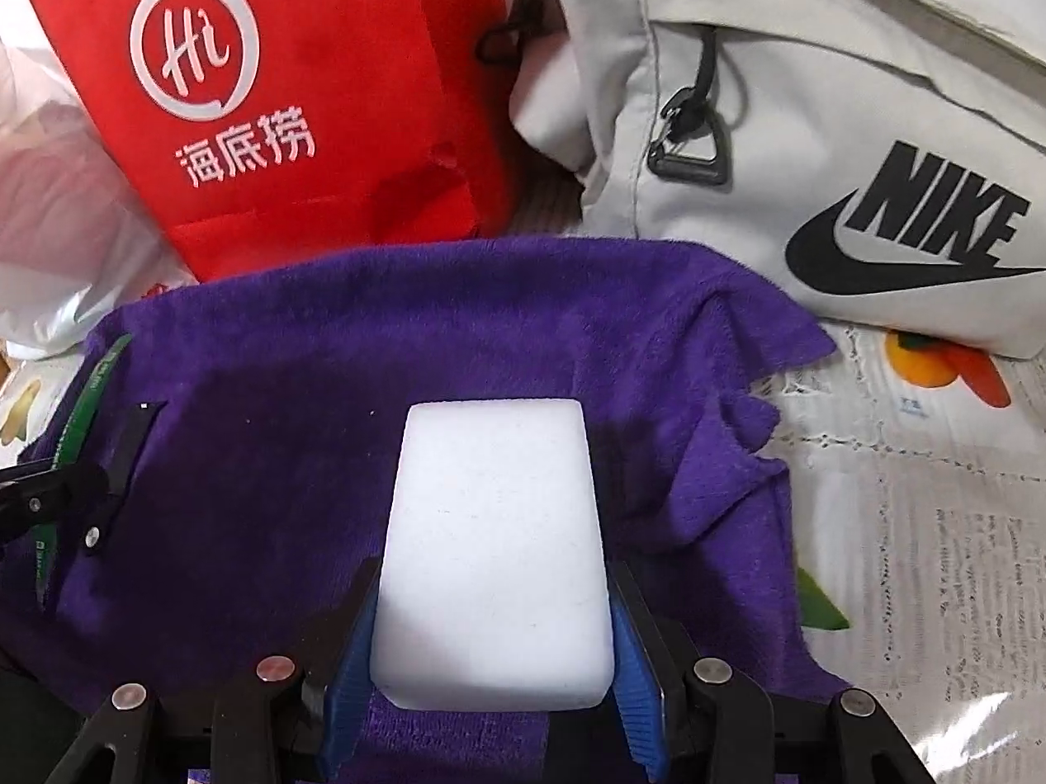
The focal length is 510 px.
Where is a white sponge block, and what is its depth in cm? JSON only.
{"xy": [494, 616], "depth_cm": 10.1}
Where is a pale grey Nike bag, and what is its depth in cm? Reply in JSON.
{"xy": [756, 92], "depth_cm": 13.2}
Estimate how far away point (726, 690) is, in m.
0.069
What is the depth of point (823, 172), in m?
0.138
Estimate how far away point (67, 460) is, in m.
0.154
